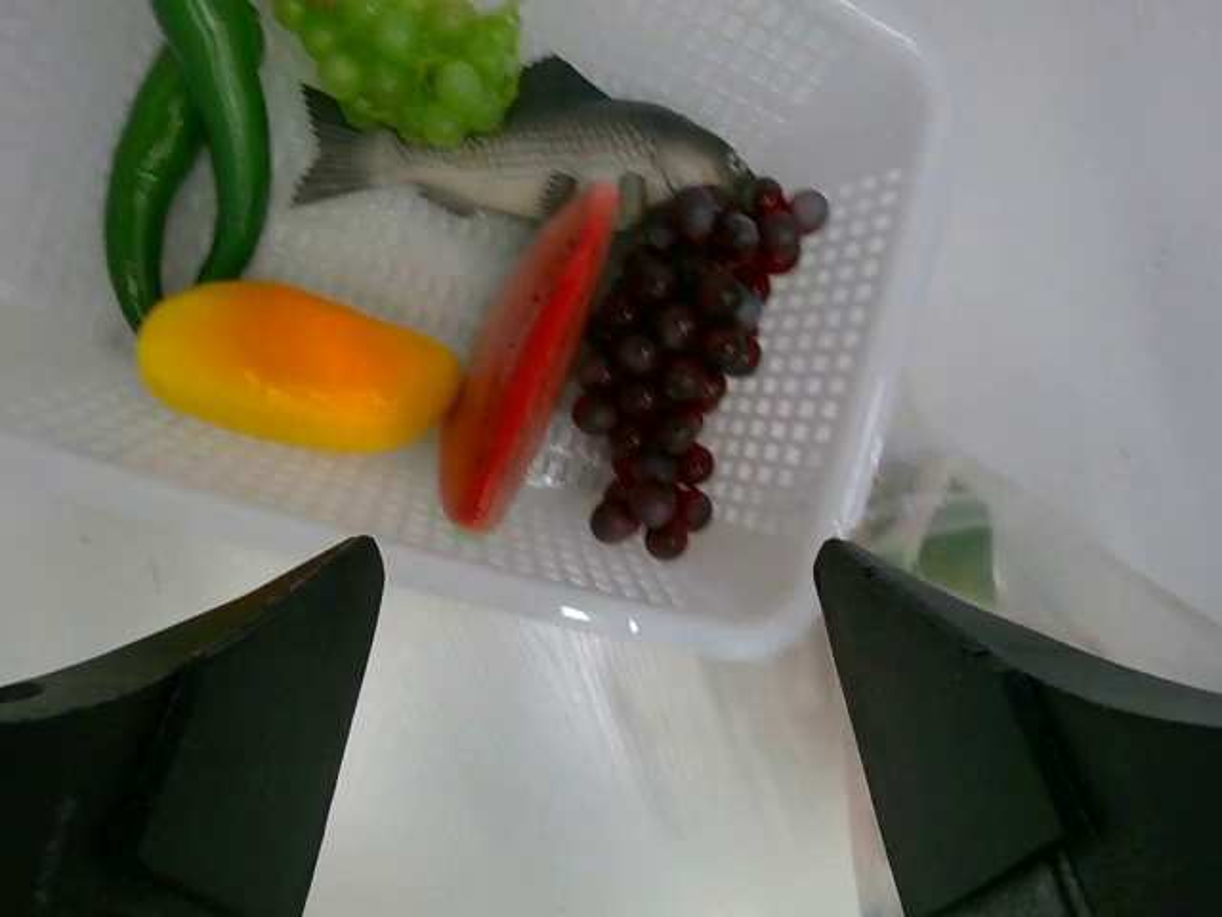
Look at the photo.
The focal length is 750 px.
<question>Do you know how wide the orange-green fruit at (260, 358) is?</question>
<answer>The physical width of the orange-green fruit at (260, 358) comes out to 5.8 cm.</answer>
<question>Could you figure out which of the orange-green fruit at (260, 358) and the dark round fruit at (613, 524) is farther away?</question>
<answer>Of the orange-green fruit at (260, 358) and the dark round fruit at (613, 524), the one with the larger depth is the dark round fruit.</answer>
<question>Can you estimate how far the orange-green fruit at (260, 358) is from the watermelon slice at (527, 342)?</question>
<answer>The distance of the watermelon slice at (527, 342) from the orange-green fruit at (260, 358) is about 9.9 cm.</answer>
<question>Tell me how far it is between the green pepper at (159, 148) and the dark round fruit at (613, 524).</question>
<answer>Straight-line distance, the green pepper at (159, 148) to the dark round fruit at (613, 524): 23.6 cm.</answer>
